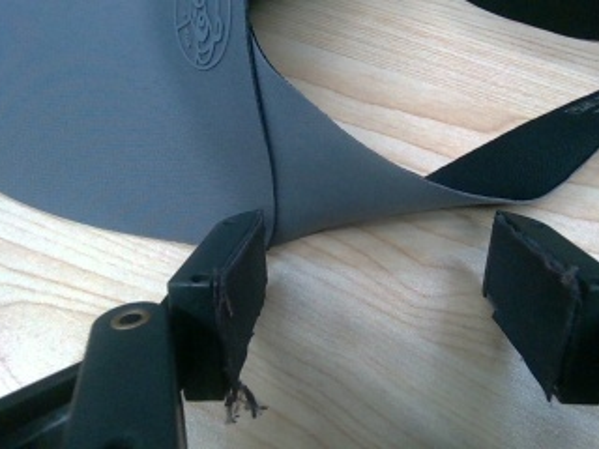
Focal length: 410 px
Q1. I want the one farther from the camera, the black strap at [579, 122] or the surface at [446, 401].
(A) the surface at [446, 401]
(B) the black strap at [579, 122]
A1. B

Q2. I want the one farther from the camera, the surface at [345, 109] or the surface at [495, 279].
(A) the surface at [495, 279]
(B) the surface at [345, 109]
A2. B

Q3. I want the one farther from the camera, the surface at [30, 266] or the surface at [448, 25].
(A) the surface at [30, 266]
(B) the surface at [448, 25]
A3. B

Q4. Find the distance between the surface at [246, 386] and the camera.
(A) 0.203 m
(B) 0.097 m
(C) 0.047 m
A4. B

